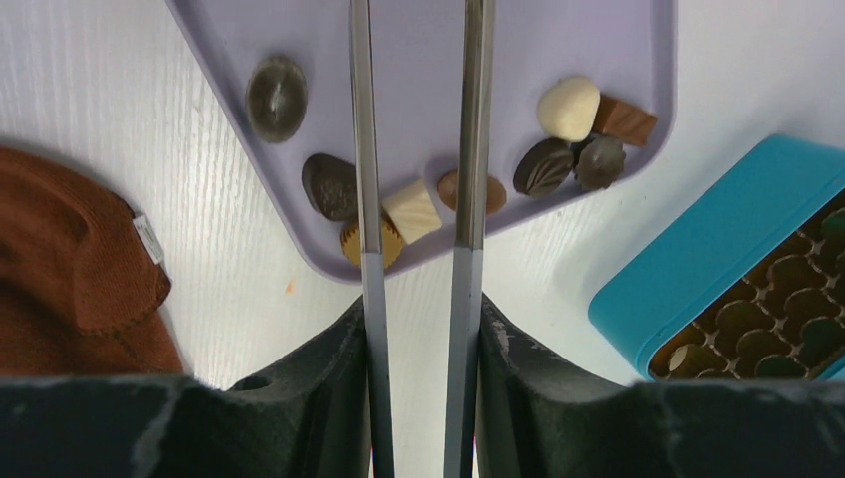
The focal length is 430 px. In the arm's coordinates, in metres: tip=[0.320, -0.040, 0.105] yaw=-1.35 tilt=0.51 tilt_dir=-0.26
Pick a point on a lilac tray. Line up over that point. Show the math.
Lilac tray: at (600, 39)
Going straight down, the gripper lands at: (385, 214)
Offset right in the image ≈ 0.116 m
Offset up in the image ≈ 0.080 m
Image right, in the arm's axes = (cos(yaw), sin(yaw)) = (cos(-1.35), sin(-1.35)) = (0.219, -0.976)
Image up, in the arm's axes = (-sin(yaw), cos(yaw)) = (0.976, 0.219)
Move = offset right × image right + offset up × image up = 0.116 × (0.219, -0.976) + 0.080 × (0.976, 0.219) = (0.103, -0.096) m
Goal = tip + move = (0.320, -0.040) + (0.103, -0.096) = (0.423, -0.136) m
Length of the move = √(0.103² + (-0.096)²) = 0.141 m
Lined up to begin with (within 0.02 m)? 0.141 ≥ 0.02, so no
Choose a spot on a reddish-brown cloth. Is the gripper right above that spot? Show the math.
Reddish-brown cloth: at (83, 283)
Going straight down, the gripper lands at: (385, 214)
Offset right in the image ≈ -0.138 m
Offset up in the image ≈ -0.017 m
Image right, in the arm's axes = (cos(yaw), sin(yaw)) = (cos(-1.35), sin(-1.35)) = (0.219, -0.976)
Image up, in the arm's axes = (-sin(yaw), cos(yaw)) = (0.976, 0.219)
Move = offset right × image right + offset up × image up = -0.138 × (0.219, -0.976) + (-0.017) × (0.976, 0.219) = (-0.047, 0.131) m
Goal = tip + move = (0.320, -0.040) + (-0.047, 0.131) = (0.273, 0.091) m
Length of the move = √((-0.047)² + 0.131²) = 0.139 m
Lined up (within 0.02 m)? 0.139 ≥ 0.02, so no
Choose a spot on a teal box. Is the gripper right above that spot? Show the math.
Teal box: at (784, 179)
Going straight down, the gripper lands at: (385, 214)
Offset right in the image ≈ 0.244 m
Offset up in the image ≈ 0.003 m
Image right, in the arm's axes = (cos(yaw), sin(yaw)) = (cos(-1.35), sin(-1.35)) = (0.219, -0.976)
Image up, in the arm's axes = (-sin(yaw), cos(yaw)) = (0.976, 0.219)
Move = offset right × image right + offset up × image up = 0.244 × (0.219, -0.976) + 0.003 × (0.976, 0.219) = (0.056, -0.237) m
Goal = tip + move = (0.320, -0.040) + (0.056, -0.237) = (0.376, -0.277) m
Length of the move = √(0.056² + (-0.237)²) = 0.244 m
Lined up (within 0.02 m)? 0.244 ≥ 0.02, so no
